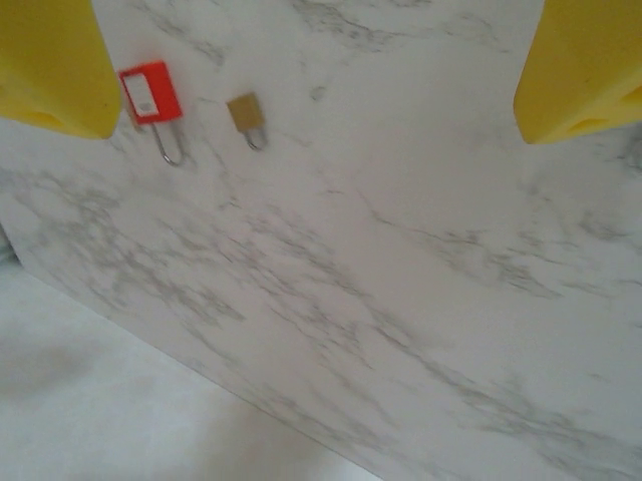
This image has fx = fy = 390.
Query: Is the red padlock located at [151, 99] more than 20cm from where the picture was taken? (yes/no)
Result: Yes.
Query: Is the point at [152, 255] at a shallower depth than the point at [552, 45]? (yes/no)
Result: No.
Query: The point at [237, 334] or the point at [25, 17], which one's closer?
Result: The point at [25, 17].
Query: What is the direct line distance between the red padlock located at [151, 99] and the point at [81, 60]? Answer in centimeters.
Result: Approx. 26.2cm.
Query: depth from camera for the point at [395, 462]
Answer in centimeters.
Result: Approx. 43.7cm.
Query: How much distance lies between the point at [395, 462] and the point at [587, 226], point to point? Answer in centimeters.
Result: Approx. 34.3cm.
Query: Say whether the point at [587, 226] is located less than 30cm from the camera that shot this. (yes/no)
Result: Yes.
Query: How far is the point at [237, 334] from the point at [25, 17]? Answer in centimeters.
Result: Approx. 43.3cm.
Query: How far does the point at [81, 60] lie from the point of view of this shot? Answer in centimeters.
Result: Approx. 8.1cm.
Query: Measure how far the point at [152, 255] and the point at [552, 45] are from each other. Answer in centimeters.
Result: Approx. 47.5cm.
